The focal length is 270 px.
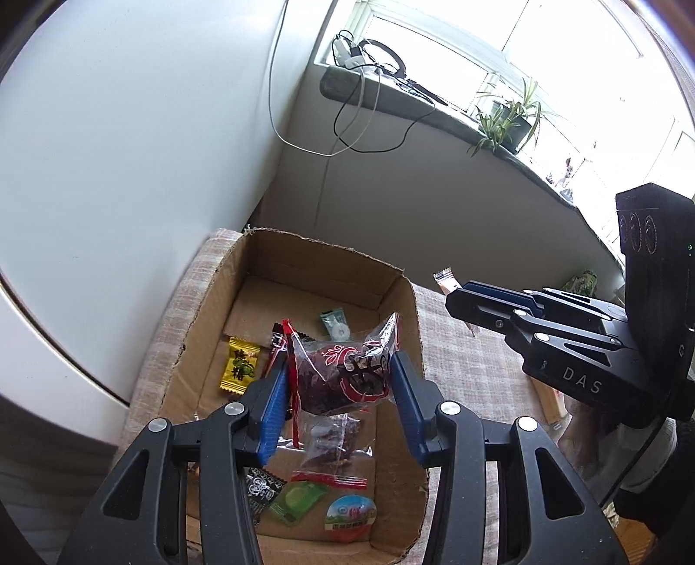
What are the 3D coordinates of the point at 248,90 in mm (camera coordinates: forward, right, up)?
(238, -110, 234)

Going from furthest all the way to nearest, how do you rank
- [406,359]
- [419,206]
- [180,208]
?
[419,206], [180,208], [406,359]

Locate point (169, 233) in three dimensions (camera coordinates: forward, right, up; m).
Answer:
(0.204, -0.158, 0.051)

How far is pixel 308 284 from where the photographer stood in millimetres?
277

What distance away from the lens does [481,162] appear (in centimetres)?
54.4

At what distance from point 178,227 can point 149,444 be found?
22.1 centimetres

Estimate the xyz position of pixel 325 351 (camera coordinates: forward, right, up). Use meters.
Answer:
(0.110, -0.007, -0.026)

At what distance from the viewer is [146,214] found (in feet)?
0.511

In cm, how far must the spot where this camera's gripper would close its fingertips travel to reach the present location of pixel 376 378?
2.7

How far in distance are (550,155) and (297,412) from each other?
68.17 inches

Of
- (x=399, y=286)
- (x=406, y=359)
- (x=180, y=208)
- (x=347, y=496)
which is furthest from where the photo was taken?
(x=399, y=286)

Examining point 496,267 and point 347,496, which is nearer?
point 347,496

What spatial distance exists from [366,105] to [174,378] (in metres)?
0.594

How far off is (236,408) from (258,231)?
19.0 cm

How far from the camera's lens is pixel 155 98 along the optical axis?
104 millimetres

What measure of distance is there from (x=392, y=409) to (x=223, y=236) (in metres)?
0.267

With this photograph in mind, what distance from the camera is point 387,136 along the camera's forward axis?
1.747 feet

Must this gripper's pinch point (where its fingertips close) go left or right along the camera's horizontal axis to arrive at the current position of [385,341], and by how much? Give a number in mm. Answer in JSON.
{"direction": "right", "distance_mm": 20}

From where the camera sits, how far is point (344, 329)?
0.256 m

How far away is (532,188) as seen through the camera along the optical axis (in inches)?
22.40

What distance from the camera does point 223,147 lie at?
251mm

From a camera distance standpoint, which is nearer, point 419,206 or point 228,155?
point 228,155

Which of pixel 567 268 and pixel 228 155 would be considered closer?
pixel 228 155

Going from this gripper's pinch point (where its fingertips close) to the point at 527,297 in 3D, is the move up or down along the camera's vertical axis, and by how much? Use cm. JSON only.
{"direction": "up", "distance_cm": 3.0}

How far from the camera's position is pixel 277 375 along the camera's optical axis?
9.6 centimetres

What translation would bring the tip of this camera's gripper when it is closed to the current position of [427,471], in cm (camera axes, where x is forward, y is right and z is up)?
(1.3, 5.8, -8.9)

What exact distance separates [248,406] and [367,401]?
0.165 ft
